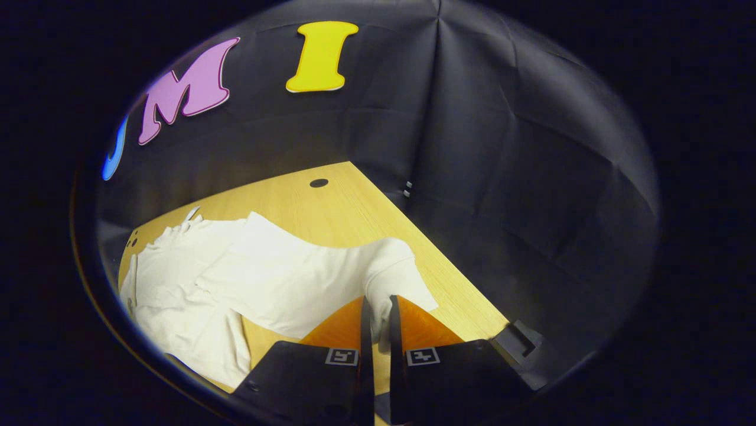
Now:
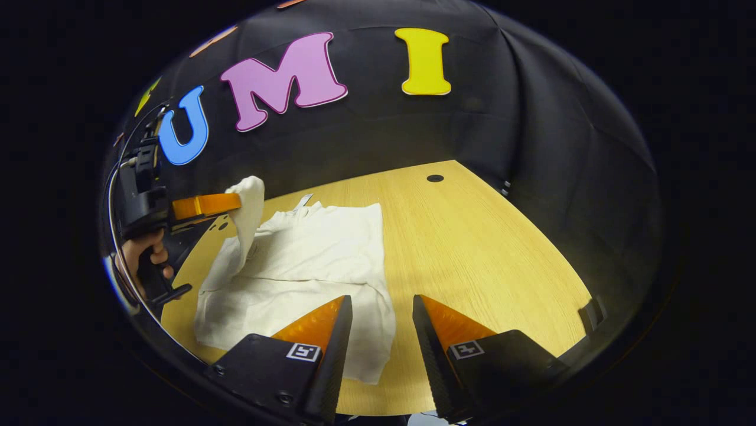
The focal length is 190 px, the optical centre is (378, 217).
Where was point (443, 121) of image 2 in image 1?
[332, 119]
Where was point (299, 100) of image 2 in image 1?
[185, 109]
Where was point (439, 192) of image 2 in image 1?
[317, 198]
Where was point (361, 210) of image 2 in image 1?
[232, 224]
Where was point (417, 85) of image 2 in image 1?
[303, 82]
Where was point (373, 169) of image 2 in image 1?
[258, 176]
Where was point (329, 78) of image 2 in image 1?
[216, 84]
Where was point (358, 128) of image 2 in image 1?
[239, 133]
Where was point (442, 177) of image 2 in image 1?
[326, 182]
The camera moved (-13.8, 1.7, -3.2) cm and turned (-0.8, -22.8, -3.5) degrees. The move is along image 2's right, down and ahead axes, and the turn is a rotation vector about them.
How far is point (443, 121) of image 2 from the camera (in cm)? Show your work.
Match in image 1: (332, 119)
Lens distortion: too large to triangulate
Depth ≈ 55.2 cm
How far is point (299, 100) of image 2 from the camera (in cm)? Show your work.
Match in image 1: (185, 109)
Lens distortion: too large to triangulate
Depth ≈ 40.6 cm
